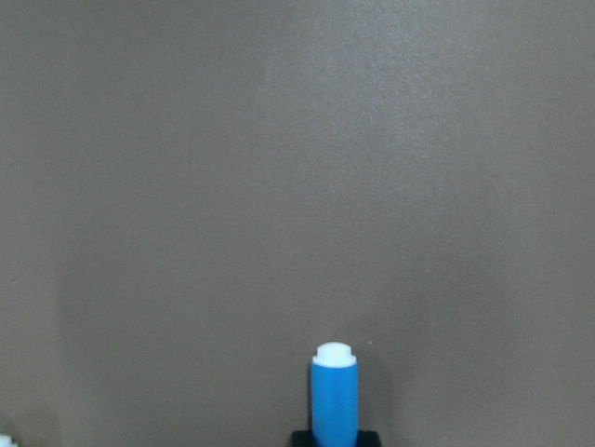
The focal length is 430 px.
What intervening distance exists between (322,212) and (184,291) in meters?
0.061

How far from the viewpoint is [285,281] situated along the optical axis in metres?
0.163

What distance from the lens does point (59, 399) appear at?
0.162 m

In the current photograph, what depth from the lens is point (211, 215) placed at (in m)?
0.167

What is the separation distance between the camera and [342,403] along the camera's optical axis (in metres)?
0.148

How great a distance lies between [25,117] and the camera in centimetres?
17.3

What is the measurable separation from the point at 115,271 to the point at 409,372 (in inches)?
4.64

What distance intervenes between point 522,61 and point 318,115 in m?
0.082

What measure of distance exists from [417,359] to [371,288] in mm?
31

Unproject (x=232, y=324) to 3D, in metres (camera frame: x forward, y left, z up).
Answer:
(0.163, 0.025, -0.039)

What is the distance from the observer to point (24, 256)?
0.168 meters

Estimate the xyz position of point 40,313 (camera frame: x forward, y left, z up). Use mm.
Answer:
(165, 99, -35)

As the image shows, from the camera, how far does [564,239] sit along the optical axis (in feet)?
0.534

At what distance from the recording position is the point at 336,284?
163 millimetres

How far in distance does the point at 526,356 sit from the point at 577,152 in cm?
8.0

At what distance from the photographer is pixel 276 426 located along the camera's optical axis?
0.521 feet

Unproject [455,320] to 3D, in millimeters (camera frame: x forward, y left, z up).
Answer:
(160, -59, -37)

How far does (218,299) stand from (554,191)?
0.444 feet
